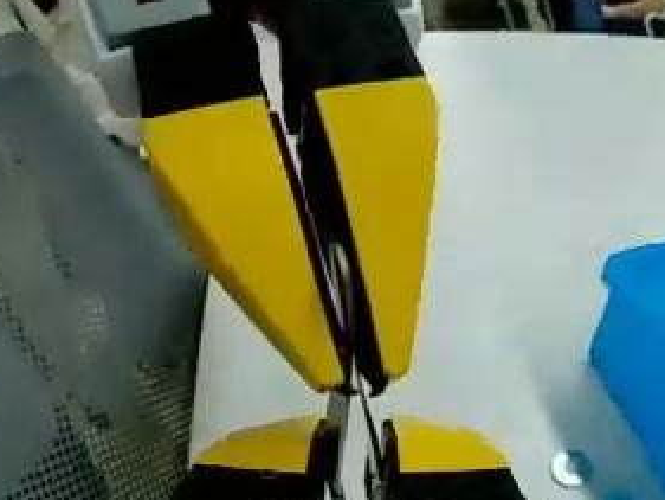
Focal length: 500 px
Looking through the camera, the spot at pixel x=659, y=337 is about 14.4 cm away.
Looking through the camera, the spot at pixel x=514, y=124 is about 39.7 cm away.
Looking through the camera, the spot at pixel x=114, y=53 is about 7.9 cm away.
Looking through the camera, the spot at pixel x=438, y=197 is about 31.1 cm away.
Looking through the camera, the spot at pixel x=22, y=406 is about 19.1 cm away.
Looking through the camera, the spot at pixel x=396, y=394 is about 19.7 cm away.
